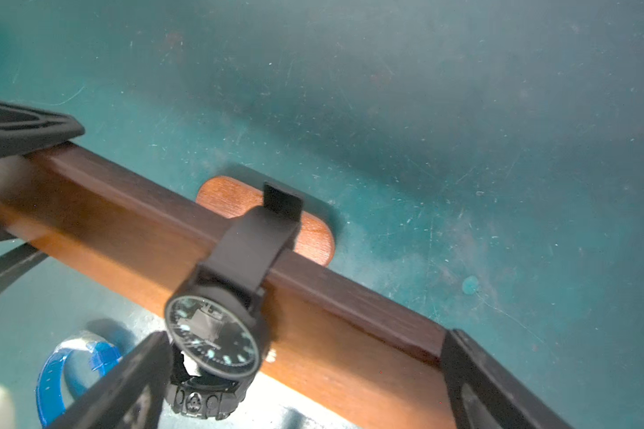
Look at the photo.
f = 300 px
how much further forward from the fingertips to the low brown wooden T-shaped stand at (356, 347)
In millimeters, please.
6 millimeters forward.
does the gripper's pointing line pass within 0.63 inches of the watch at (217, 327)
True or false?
False.
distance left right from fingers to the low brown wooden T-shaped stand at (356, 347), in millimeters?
It's 18 millimeters to the right.
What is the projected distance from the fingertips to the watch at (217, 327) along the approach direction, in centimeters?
Approximately 0.9 centimeters.
